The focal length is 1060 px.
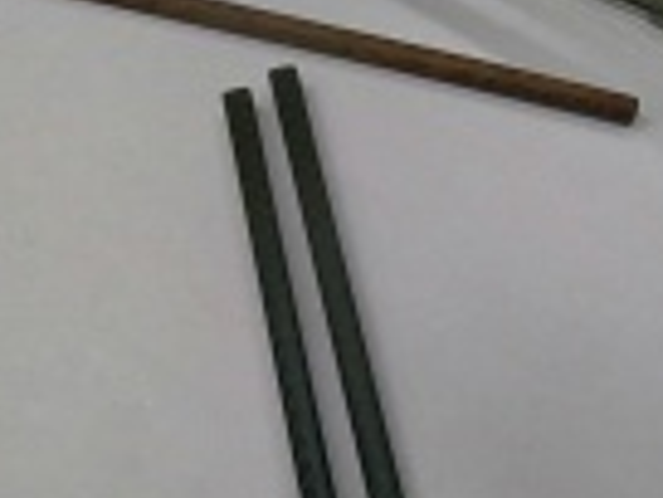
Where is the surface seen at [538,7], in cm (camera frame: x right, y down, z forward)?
(4.7, -5.4, 24.0)

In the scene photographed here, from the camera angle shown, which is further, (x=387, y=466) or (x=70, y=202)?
(x=70, y=202)

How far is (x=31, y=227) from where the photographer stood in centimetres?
21.3

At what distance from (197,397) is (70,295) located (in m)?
0.037

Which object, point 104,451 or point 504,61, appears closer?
point 104,451

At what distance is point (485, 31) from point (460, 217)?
58 mm

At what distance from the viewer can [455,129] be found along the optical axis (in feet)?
0.708

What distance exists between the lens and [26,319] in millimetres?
195

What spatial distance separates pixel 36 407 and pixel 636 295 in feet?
0.341

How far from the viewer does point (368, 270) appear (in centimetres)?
19.2

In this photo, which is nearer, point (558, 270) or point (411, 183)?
point (558, 270)

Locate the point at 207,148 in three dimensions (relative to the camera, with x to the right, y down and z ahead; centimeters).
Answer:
(-2.5, -2.0, 22.2)

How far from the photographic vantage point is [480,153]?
209 mm

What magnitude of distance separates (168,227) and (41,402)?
4.4 centimetres

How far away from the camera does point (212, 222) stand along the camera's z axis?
20.6 cm

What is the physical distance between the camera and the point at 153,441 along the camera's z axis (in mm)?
172

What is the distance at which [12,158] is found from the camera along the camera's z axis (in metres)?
0.228
